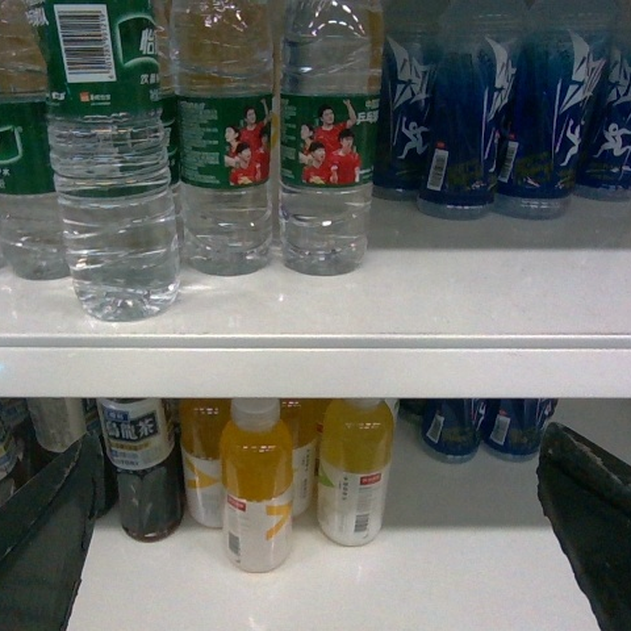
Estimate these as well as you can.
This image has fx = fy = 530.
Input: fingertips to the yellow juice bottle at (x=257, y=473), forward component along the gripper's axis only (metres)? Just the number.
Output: 0.238
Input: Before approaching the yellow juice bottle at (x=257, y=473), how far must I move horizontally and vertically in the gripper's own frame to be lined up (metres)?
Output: left 0.023 / down 0.250
